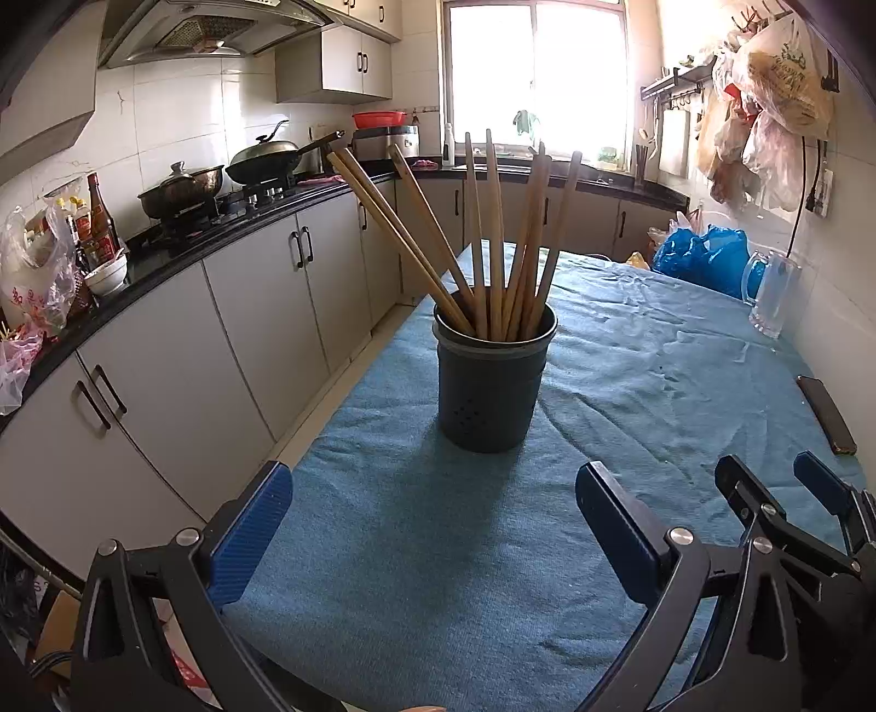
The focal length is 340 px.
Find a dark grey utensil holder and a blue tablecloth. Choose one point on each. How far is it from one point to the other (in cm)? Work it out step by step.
Dark grey utensil holder: pixel (490, 384), depth ≈ 20.8 cm
Blue tablecloth: pixel (630, 340), depth ≈ 37.4 cm
Difference across the image ≈ 21.6 cm
Depth difference = 37.4 - 20.8 = 16.6 cm
Distance = √(difference across the image² + depth difference²) = √(21.6² + 16.6²) = 27.2 cm
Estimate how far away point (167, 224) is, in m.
0.723
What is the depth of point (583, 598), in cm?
15.2
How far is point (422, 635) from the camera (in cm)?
14.2
